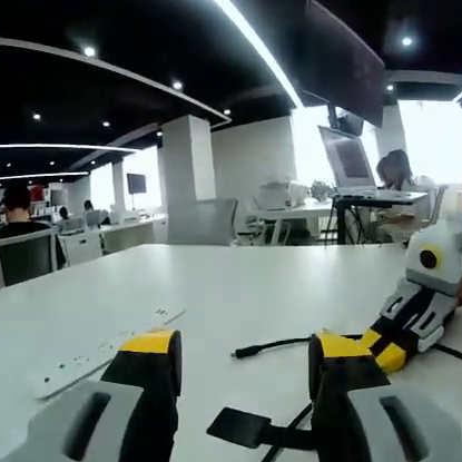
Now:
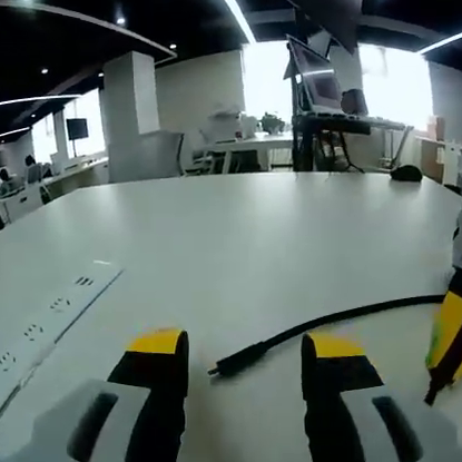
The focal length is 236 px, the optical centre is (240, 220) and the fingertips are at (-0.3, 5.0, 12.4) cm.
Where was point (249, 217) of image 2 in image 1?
[288, 282]
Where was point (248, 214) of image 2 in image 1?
[287, 280]
